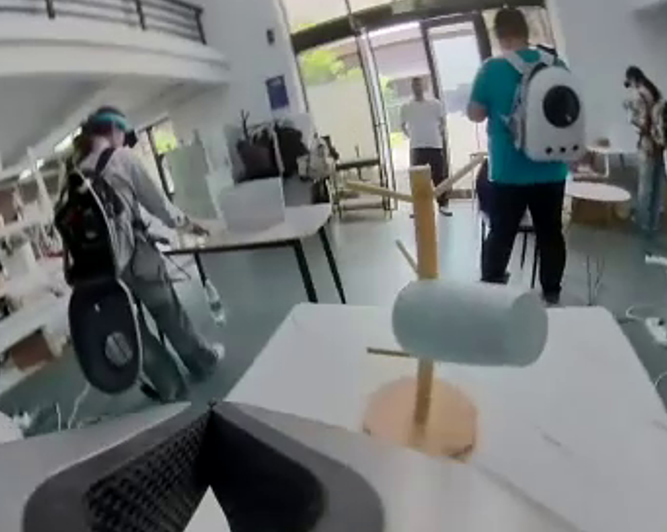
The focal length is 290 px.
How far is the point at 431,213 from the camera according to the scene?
305 millimetres

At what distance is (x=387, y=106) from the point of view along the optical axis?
3.998m

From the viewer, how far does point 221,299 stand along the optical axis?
254.9 cm

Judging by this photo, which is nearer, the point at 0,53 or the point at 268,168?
the point at 0,53

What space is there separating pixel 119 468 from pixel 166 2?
5.210m

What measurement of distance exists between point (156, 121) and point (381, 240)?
4.381 metres

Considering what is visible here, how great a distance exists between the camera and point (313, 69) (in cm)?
393.5

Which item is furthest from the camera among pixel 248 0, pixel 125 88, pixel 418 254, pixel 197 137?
pixel 197 137

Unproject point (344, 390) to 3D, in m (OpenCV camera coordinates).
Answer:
(0.026, 0.207, 0.493)

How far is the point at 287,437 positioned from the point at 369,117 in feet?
14.956

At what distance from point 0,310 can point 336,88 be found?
5081 millimetres

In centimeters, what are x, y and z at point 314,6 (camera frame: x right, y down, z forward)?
(4.8, -367.0, 353.9)

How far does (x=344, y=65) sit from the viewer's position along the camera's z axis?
3.855 meters

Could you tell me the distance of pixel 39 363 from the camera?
1.695 metres

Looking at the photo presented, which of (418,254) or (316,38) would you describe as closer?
(418,254)

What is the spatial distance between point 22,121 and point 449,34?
5685 mm

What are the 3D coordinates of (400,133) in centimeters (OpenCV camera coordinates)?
(98.4, -175.9, 402.4)

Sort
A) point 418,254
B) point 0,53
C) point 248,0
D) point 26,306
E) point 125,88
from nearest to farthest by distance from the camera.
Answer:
point 418,254 → point 0,53 → point 26,306 → point 125,88 → point 248,0

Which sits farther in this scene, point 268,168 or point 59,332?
point 268,168

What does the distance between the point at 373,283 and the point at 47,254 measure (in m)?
3.155

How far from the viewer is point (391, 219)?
414.6 centimetres

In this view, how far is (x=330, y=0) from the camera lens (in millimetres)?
3481

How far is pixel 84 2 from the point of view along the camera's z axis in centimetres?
176.2
